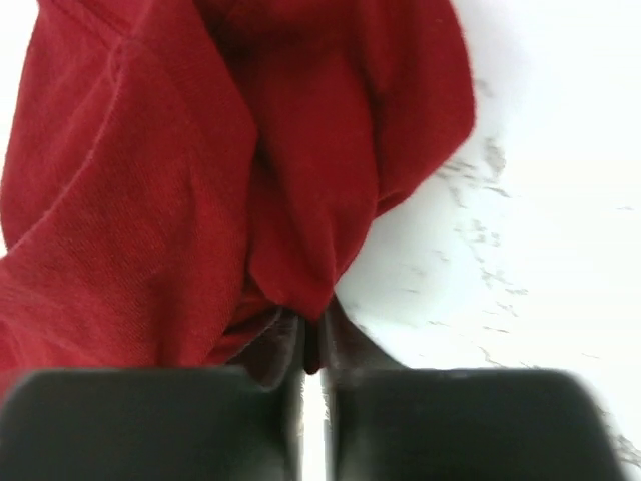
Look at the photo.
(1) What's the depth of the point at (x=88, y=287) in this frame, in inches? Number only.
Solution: 4.6
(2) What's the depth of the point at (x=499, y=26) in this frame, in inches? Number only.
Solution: 4.4
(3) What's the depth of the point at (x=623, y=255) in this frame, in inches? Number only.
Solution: 4.6
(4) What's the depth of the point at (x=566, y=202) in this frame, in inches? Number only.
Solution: 4.7
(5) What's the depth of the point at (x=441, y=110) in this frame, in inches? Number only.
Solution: 4.4
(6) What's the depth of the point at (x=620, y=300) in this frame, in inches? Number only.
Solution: 4.8
